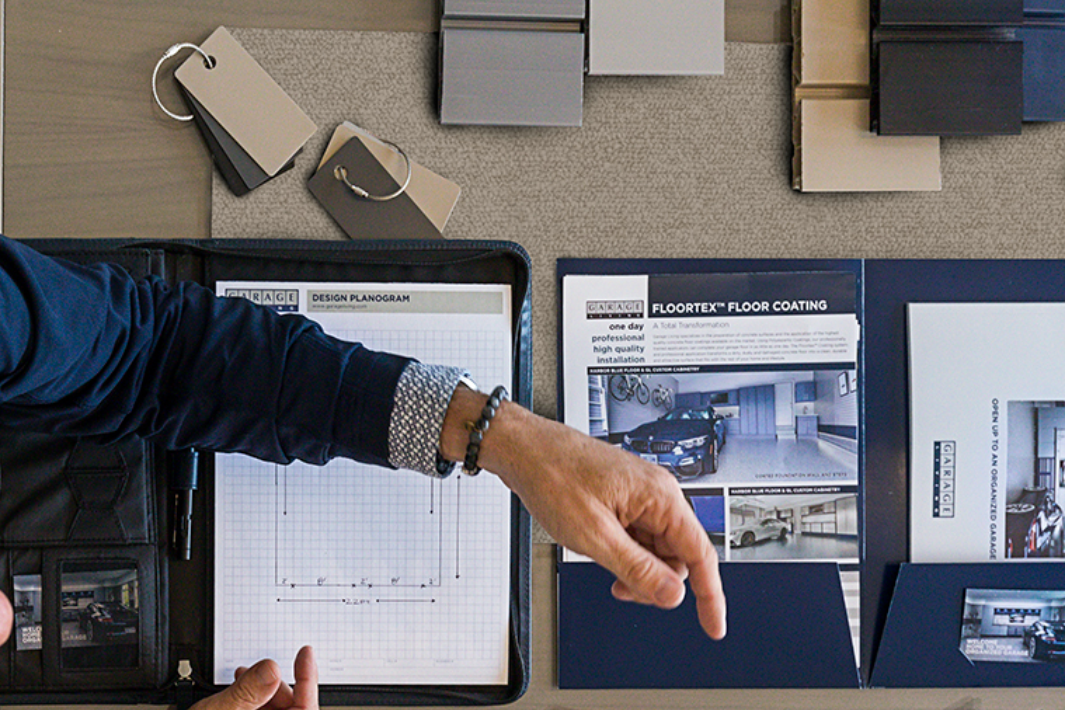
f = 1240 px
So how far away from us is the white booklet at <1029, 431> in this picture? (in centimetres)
About 90.9 cm
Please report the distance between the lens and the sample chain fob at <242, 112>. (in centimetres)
About 89.7 cm
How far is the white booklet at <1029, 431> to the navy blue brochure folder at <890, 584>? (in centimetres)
About 15.1 cm
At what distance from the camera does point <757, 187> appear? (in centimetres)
About 91.4 cm
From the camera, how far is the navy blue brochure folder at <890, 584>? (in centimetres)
About 91.2 cm
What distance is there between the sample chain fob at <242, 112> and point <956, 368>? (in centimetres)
About 55.1 cm
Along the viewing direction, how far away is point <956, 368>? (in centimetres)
About 90.9 cm
